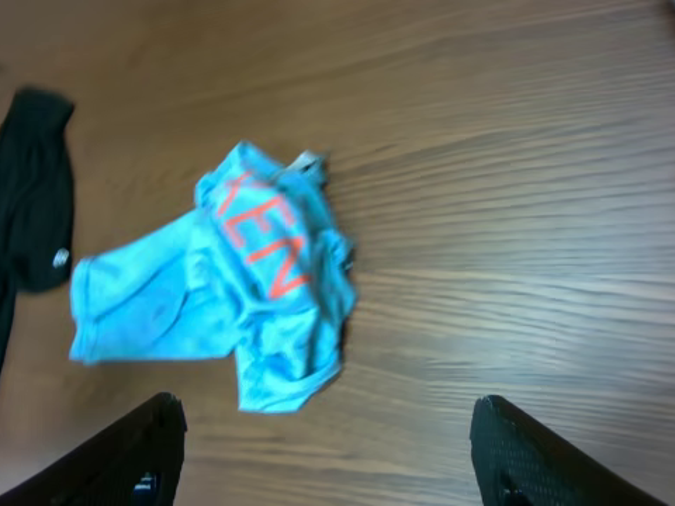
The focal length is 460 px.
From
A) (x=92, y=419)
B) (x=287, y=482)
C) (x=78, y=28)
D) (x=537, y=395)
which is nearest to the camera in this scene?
(x=537, y=395)

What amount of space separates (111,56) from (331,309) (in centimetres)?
57.5

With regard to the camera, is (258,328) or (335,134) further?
(335,134)

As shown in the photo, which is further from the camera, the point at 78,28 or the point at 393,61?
the point at 78,28

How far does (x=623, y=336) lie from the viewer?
1.051 ft

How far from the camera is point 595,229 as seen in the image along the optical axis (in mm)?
340

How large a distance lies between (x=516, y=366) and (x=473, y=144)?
18.7 cm

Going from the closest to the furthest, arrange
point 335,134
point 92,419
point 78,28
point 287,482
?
point 287,482 → point 335,134 → point 92,419 → point 78,28

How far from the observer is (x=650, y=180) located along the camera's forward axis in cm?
32.9

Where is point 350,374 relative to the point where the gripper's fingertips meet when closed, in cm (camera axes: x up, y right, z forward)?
(-7.5, 1.4, 31.7)

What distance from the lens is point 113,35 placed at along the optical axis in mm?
705

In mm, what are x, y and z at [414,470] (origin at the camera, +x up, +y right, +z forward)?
(-176, 62, 371)

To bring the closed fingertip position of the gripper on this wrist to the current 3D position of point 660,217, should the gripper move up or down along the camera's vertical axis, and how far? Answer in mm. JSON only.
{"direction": "up", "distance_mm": 60}

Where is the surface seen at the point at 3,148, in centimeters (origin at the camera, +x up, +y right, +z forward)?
(18.4, -58.8, 77.9)

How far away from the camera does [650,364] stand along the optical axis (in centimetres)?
31.0

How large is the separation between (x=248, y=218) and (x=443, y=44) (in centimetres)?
24.4

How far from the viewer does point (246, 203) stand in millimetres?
407

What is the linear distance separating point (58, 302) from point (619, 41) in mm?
726

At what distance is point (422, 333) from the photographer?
1.273ft

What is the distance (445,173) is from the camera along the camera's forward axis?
0.404m

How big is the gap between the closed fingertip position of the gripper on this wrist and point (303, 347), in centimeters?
29.8

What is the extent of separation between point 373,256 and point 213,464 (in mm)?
272

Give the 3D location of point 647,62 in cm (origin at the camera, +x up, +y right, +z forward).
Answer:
(14.3, 23.2, 34.3)

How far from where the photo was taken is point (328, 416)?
1.360ft

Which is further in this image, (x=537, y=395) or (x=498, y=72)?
(x=498, y=72)

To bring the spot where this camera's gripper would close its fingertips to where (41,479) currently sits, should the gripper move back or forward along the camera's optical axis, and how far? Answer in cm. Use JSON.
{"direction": "back", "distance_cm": 3.6}

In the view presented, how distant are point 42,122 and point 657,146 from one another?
0.840 metres
